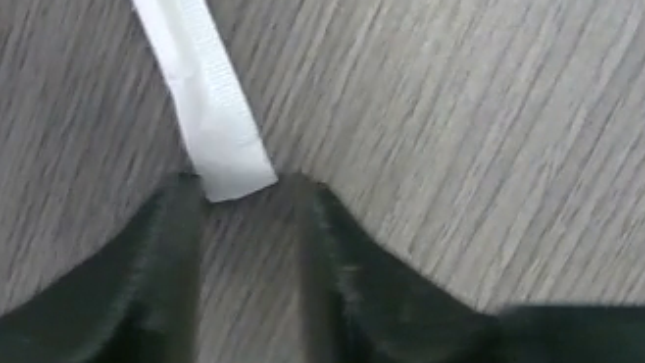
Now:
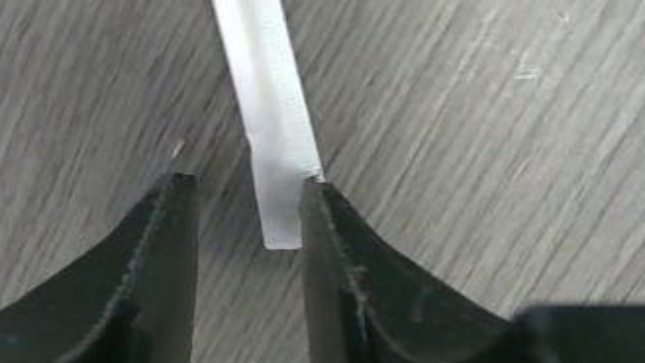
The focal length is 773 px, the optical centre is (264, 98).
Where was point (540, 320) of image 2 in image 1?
on the gripper
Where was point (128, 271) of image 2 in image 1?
on the gripper
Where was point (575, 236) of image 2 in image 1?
[557, 55]
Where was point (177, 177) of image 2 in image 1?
on the gripper
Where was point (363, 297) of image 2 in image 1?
on the gripper
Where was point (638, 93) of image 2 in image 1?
out of view
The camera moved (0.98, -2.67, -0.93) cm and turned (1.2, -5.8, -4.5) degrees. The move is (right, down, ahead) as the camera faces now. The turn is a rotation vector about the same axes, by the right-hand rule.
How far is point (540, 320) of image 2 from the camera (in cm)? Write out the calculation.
Match in image 1: it moves with the camera, so can't triangulate
Estimated depth ~ 3.5 cm
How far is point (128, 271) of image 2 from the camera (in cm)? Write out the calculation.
Match in image 1: it moves with the camera, so can't triangulate
Estimated depth ~ 9.4 cm
